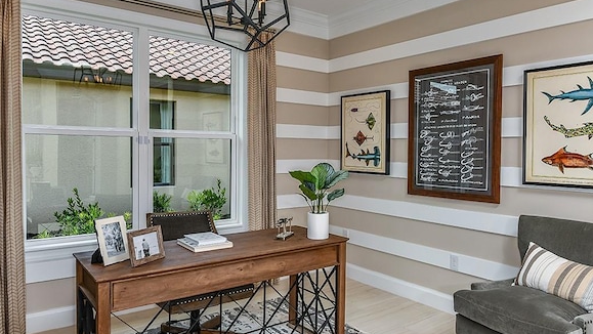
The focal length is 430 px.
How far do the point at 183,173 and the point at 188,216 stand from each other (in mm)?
854

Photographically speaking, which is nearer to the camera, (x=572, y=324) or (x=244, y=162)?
(x=572, y=324)

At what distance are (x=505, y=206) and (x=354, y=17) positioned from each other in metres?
2.43

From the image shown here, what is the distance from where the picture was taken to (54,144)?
3308 mm

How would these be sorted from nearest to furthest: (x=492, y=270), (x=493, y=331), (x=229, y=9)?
(x=229, y=9), (x=493, y=331), (x=492, y=270)

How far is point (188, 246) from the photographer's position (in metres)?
2.47

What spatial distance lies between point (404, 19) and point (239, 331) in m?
3.08

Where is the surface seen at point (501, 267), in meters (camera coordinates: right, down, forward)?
(1.56, 0.77, 3.27)

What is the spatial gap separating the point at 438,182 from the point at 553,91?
3.74 ft

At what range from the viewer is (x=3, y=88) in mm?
2903

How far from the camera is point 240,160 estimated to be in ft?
13.9

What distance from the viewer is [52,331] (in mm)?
3208

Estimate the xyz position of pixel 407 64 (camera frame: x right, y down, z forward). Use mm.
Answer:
(1033, -962, 3984)

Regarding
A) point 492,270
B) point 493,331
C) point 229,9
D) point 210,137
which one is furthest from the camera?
point 210,137

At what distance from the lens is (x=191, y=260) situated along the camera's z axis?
7.37 feet

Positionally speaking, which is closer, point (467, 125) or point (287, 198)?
point (467, 125)

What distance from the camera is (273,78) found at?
4259 millimetres

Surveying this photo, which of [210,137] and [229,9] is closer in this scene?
[229,9]

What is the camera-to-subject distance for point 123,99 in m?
3.59

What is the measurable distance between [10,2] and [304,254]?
264 cm

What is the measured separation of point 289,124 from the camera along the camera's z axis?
4.55 metres

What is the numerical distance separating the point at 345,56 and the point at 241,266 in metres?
2.97

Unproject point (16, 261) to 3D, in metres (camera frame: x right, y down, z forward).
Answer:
(-1.95, 0.66, 2.97)
